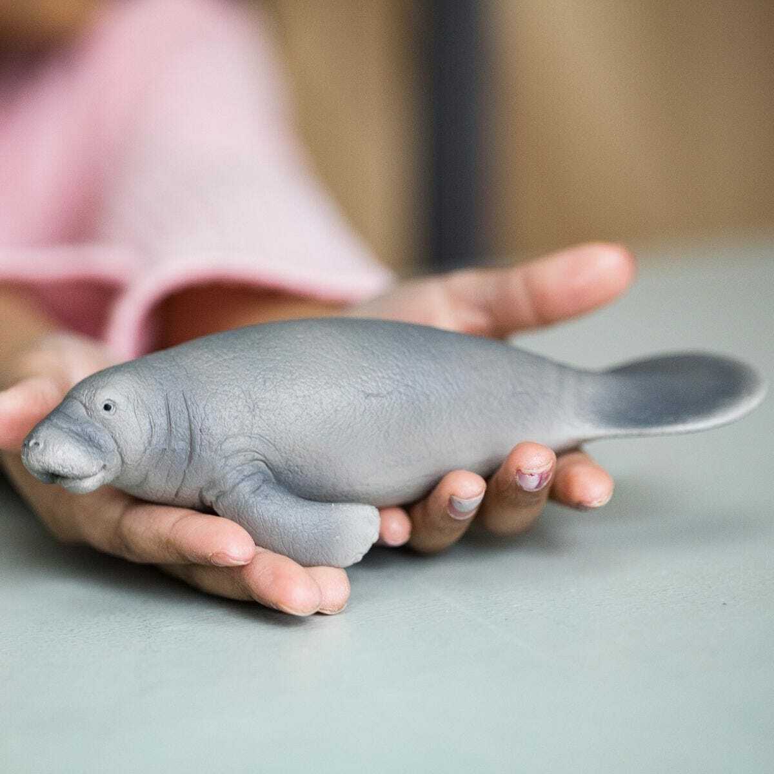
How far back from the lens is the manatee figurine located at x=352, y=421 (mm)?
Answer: I'd say 372mm.
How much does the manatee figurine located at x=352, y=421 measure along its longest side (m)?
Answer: Around 0.17m, longest side.
